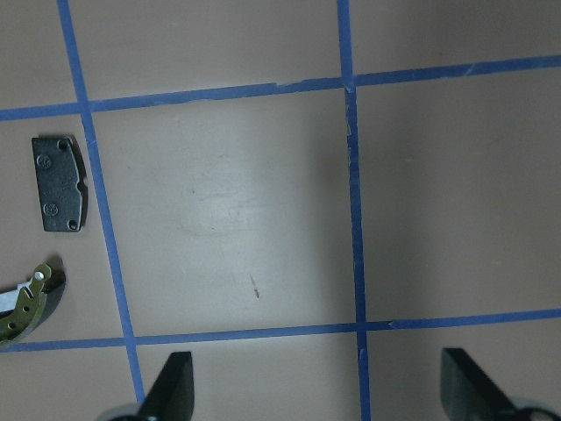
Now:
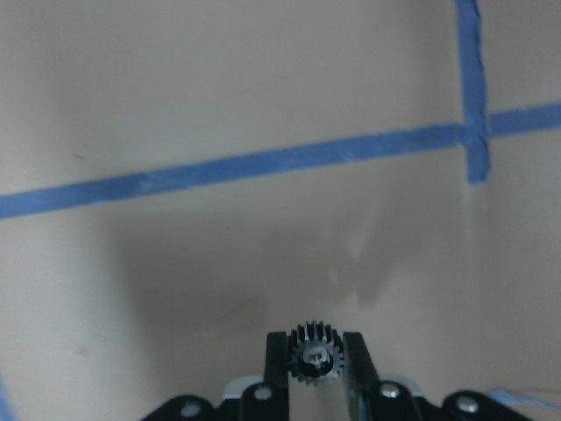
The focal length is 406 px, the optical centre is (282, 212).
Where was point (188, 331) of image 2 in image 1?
[469, 152]
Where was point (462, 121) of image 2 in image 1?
out of view
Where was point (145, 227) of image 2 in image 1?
[461, 93]
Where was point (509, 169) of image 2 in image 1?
out of view
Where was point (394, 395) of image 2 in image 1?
on the gripper
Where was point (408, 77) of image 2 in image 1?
out of view
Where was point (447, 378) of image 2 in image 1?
out of view
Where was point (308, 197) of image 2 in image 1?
[546, 83]
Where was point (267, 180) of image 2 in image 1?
[528, 72]
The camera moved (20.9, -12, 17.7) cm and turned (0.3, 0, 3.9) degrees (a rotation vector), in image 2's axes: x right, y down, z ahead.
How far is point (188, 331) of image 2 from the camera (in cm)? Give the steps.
In image 1: (469, 152)
Lens distortion: small
With the camera's turn undone = (469, 152) rotated by (-0.3, 0, -3.9) degrees = (464, 142)
Disparity in x = 464 − 188 = 276 px
Pixels from centre = 464 − 282 = 182 px
Depth = (focal length × move right − pixels from centre × move ahead) / disparity = (406 × 20.9 − 182 × 17.7) / 276 = (8485.4 − 3221.4) / 276 = 5264 / 276 = 19.1 cm
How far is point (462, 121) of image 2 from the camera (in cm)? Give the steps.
In image 1: out of view, so can't triangulate
Estimated depth ≈ 16.4 cm
